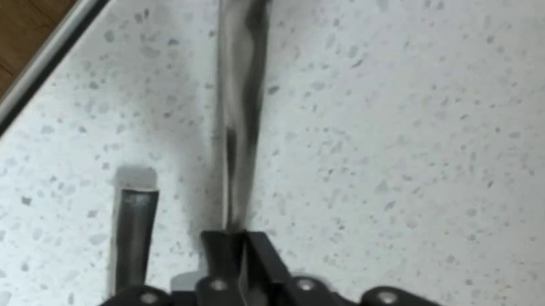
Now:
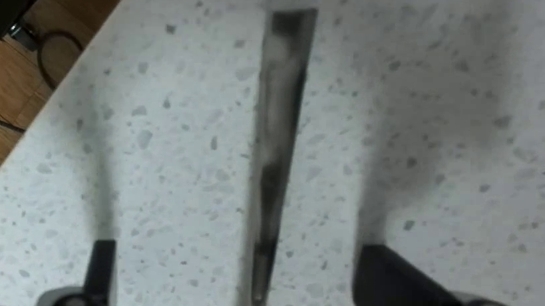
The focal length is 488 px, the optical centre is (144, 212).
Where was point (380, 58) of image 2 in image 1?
[210, 226]
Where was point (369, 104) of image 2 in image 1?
[202, 262]
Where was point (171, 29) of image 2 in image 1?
[27, 201]
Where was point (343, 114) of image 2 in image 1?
[182, 271]
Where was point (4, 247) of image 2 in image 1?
out of view
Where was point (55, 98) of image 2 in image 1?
out of view
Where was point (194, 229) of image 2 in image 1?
out of view
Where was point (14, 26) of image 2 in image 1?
out of view
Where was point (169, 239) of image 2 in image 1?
out of view
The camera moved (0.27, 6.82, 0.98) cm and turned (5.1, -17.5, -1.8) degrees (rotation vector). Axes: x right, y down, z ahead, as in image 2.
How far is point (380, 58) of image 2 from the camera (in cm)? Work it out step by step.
Match in image 1: (210, 226)
Lens distortion: small
Corrected for the turn = (210, 226) rotated by (-5.1, 17.5, 1.8) degrees = (374, 278)
Shift in y = 278 − 58 = 220 px
Pixels from centre = 278 − 212 = 66 px
Depth = (focal length × move down − pixels from centre × move ahead) ÷ shift = (488 × 6.82 − 66 × 0.98) ÷ 220 = (3328.16 − 64.68) ÷ 220 = 3263.48 ÷ 220 = 14.8 cm
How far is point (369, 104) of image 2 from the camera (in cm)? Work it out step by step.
Match in image 1: (202, 262)
Lens distortion: small
Corrected for the turn = (202, 262) rotated by (-5.1, 17.5, 1.8) degrees = (364, 318)
Shift in y = 318 − 104 = 214 px
Pixels from centre = 318 − 212 = 106 px
Depth = (focal length × move down − pixels from centre × move ahead) ÷ shift = (488 × 6.82 − 106 × 0.98) ÷ 214 = (3328.16 − 103.88) ÷ 214 = 3224.28 ÷ 214 = 15.1 cm
